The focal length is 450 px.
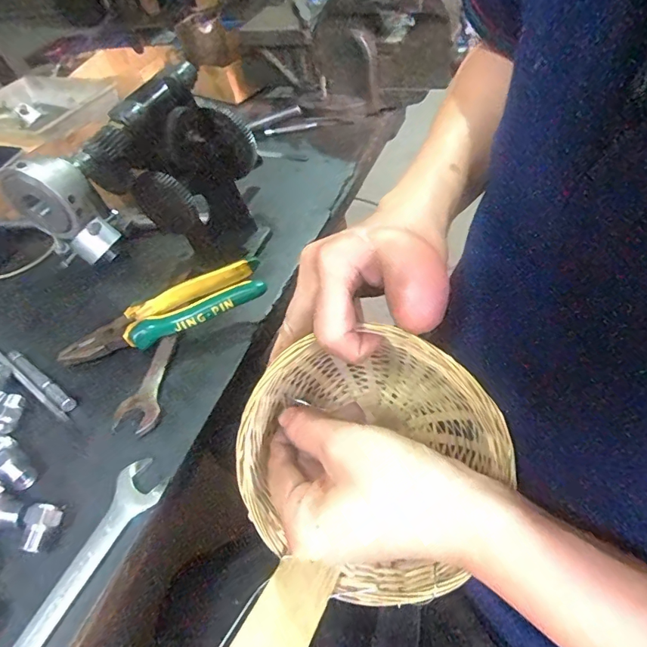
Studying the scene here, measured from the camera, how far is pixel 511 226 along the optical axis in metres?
0.283

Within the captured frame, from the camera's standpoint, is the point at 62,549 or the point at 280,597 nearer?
the point at 280,597

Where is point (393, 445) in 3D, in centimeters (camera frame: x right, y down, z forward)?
(3.1, 5.5, 20.3)

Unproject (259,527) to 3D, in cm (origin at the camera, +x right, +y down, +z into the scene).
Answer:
(-3.4, 10.9, 24.2)

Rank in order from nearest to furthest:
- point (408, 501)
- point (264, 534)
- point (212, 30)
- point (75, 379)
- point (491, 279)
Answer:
1. point (408, 501)
2. point (264, 534)
3. point (491, 279)
4. point (75, 379)
5. point (212, 30)

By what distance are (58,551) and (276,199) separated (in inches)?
15.90

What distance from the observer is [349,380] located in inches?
12.11

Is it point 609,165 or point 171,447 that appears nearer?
point 609,165

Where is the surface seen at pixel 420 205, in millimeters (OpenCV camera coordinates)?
(57, -70, 267)

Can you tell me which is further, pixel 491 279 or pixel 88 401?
pixel 88 401

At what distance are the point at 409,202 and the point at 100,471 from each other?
28.9cm

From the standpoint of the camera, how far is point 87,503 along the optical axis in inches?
12.52

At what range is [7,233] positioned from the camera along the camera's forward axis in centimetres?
57.8

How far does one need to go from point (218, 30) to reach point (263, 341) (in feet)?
2.053

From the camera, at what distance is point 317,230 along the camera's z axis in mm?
502

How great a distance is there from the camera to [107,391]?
37.7 cm

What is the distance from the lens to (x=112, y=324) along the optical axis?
16.34 inches

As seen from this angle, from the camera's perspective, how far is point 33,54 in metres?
0.983

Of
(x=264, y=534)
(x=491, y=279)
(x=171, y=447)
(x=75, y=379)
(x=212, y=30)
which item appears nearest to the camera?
(x=264, y=534)

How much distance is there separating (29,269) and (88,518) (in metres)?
0.356

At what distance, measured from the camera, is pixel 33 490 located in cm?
32.8

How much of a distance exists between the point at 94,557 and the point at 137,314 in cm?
20.2

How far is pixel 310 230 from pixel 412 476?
13.97 inches
